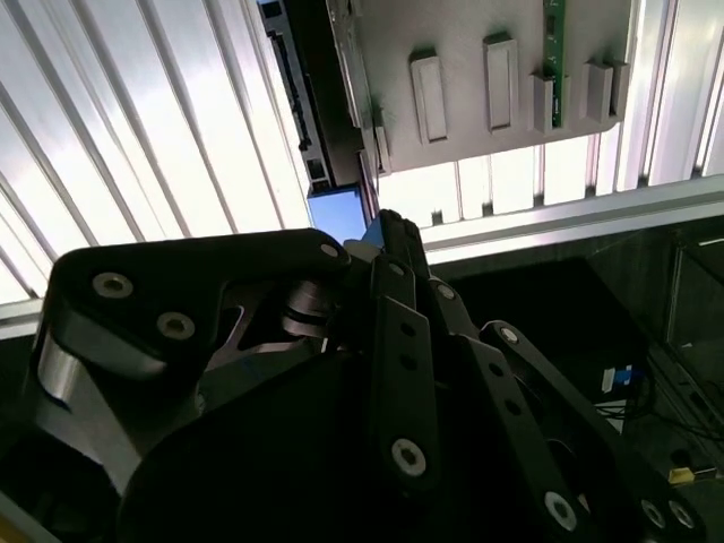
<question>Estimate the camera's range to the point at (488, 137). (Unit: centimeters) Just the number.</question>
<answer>30.9</answer>
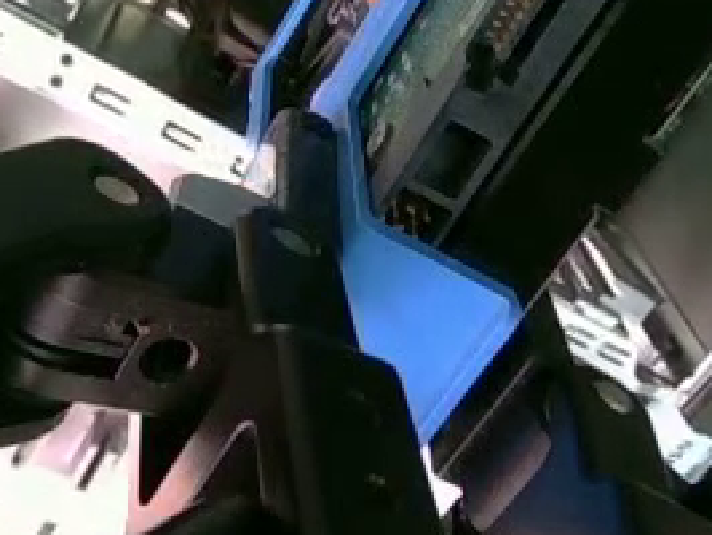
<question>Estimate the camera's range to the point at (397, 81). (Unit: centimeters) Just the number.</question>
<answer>15.6</answer>
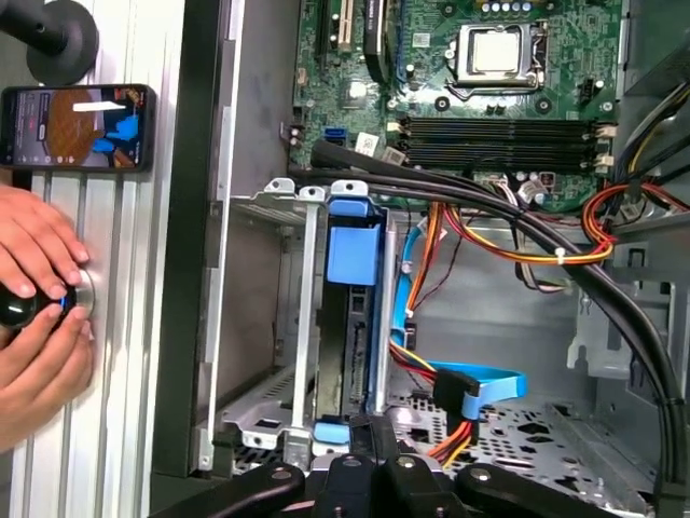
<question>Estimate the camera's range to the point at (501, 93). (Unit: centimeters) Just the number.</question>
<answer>32.3</answer>
